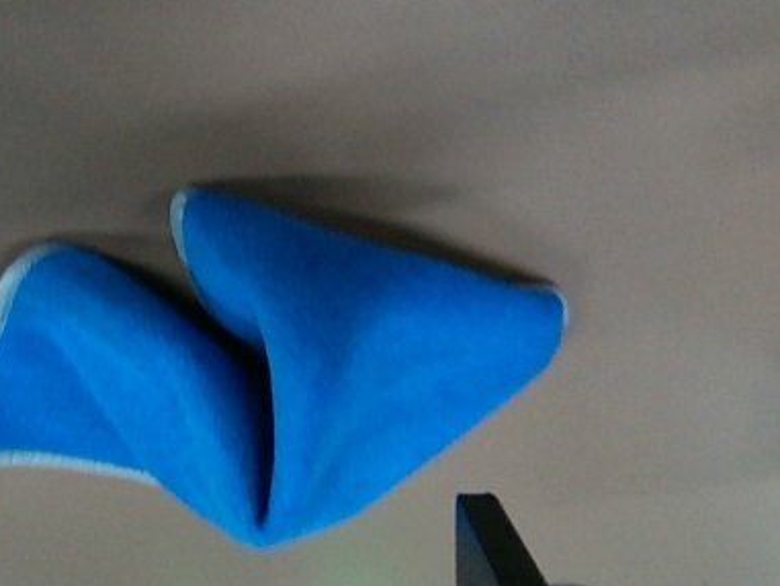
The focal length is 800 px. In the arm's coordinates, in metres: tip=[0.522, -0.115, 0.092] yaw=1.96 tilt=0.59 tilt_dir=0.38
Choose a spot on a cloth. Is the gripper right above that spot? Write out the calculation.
Cloth: at (275, 369)
Spot straight below the gripper: (237, 260)
Gap right in the image ~ 0.010 m
Gap up in the image ~ -0.019 m
Image right, in the arm's axes = (cos(yaw), sin(yaw)) = (cos(1.96), sin(1.96)) = (-0.379, 0.925)
Image up, in the arm's axes = (-sin(yaw), cos(yaw)) = (-0.925, -0.379)
Move = gap right * image right + gap up * image up = 0.010 * (-0.379, 0.925) + (-0.019) * (-0.925, -0.379) = (0.014, 0.016) m
Goal = tip + move = (0.522, -0.115) + (0.014, 0.016) = (0.536, -0.099) m
Distance to move = sqrt(0.014**2 + 0.016**2) = 0.021 m
Lined up (within 0.02 m)? 0.021 >= 0.02, so no
